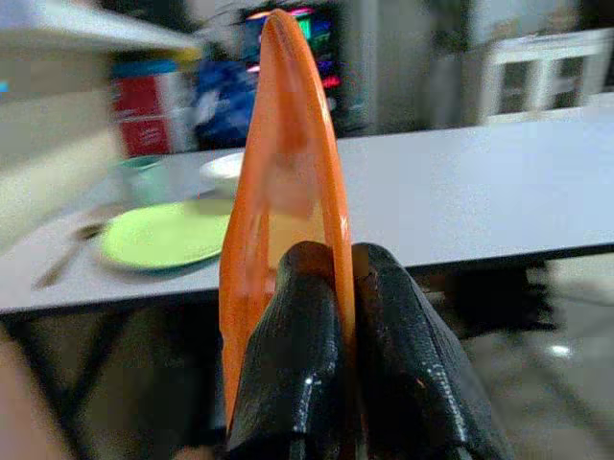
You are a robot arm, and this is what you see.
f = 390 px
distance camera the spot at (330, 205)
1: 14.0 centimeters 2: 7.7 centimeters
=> 2
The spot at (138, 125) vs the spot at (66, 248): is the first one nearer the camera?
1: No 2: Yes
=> 1
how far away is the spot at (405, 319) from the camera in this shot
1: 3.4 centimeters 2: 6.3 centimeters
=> 2
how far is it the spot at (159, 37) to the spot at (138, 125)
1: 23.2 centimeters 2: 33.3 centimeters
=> 1
